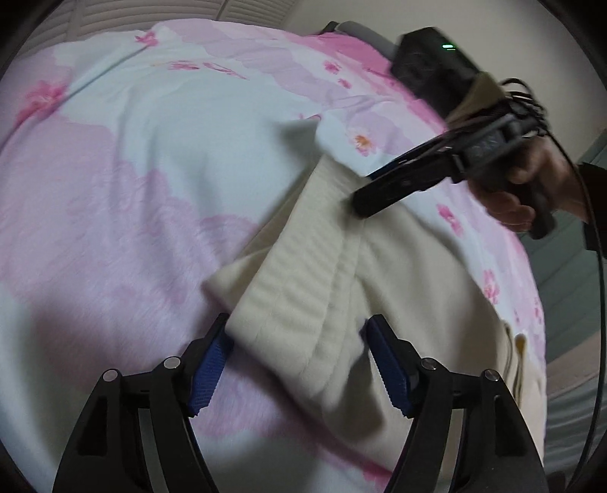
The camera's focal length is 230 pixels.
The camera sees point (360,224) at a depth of 15.0 centimetres.
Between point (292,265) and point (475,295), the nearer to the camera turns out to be point (292,265).
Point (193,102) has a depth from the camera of 16.0 centimetres.
